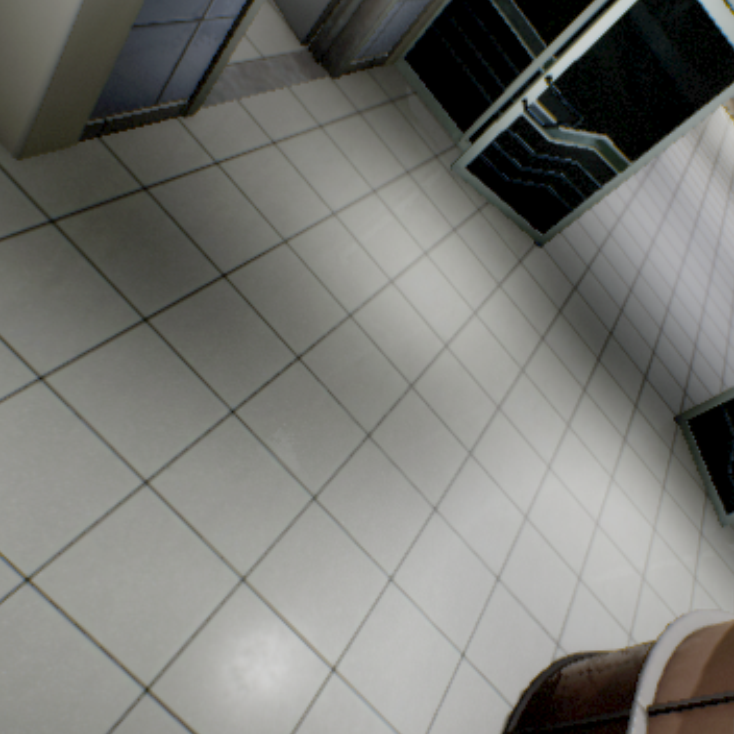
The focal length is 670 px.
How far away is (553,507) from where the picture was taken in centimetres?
388

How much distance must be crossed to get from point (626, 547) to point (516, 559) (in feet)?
3.78

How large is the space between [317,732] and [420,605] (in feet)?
2.44

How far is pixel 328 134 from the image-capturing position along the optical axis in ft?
14.3

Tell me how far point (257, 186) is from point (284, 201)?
16 cm

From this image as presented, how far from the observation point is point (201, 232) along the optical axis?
10.8 feet

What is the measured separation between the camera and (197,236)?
3.25 m

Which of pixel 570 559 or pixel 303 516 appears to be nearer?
pixel 303 516

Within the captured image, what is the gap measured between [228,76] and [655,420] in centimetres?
400

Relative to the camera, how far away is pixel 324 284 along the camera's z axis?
11.9 feet

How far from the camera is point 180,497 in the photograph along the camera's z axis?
254cm

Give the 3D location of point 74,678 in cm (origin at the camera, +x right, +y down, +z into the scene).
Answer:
(-87, 94, 205)

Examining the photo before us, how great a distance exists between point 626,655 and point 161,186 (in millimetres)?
3031

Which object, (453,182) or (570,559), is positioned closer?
(570,559)

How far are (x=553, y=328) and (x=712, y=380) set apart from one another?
2736mm

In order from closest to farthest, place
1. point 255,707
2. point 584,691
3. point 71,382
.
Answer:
1. point 255,707
2. point 71,382
3. point 584,691

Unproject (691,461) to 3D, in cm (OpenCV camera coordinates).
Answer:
(278, 82, 536)

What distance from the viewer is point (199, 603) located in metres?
2.38

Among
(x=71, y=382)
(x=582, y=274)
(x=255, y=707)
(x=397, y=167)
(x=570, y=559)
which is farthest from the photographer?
(x=582, y=274)

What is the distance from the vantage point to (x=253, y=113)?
3.98m

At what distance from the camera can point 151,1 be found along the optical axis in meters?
2.69

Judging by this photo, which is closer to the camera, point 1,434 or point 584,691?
point 1,434

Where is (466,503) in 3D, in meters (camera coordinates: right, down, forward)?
(0.54, 0.73, 3.44)
